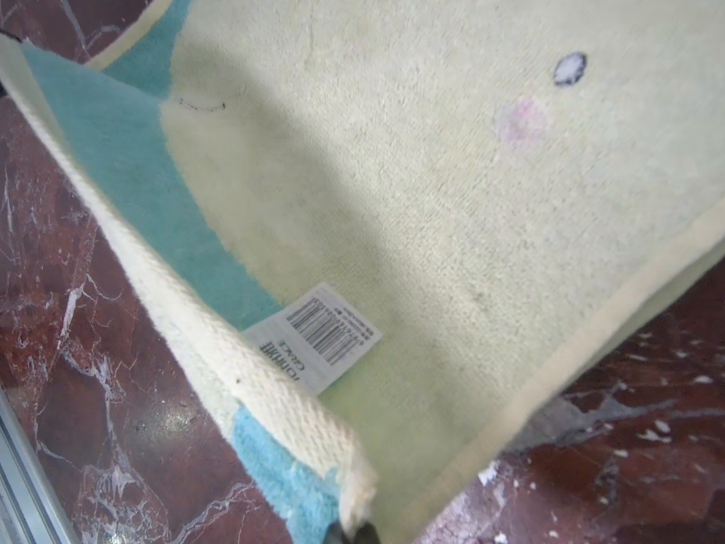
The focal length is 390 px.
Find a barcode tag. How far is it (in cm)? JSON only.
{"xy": [316, 337], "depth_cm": 13.1}
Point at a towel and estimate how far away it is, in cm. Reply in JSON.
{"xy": [408, 181], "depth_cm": 13.9}
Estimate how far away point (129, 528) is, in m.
0.240
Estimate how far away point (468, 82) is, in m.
0.130
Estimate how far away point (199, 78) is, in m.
0.191
